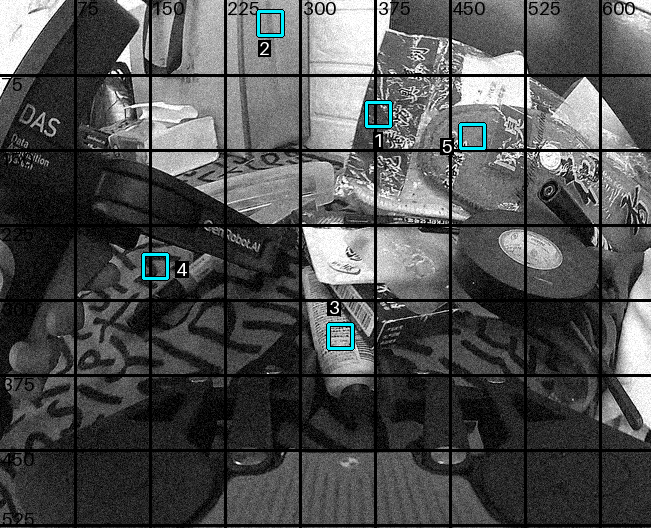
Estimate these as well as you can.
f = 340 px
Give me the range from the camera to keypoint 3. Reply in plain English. Estimated at 5.5 inches.
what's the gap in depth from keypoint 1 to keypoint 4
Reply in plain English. The gap is 2.2 inches.
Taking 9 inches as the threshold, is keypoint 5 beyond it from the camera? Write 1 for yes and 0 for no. 0
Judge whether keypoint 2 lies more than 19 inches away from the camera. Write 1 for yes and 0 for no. 0
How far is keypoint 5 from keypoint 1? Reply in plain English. Roughly 2.2 inches in a straight line.
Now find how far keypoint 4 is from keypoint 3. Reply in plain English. roughly 6.9 inches
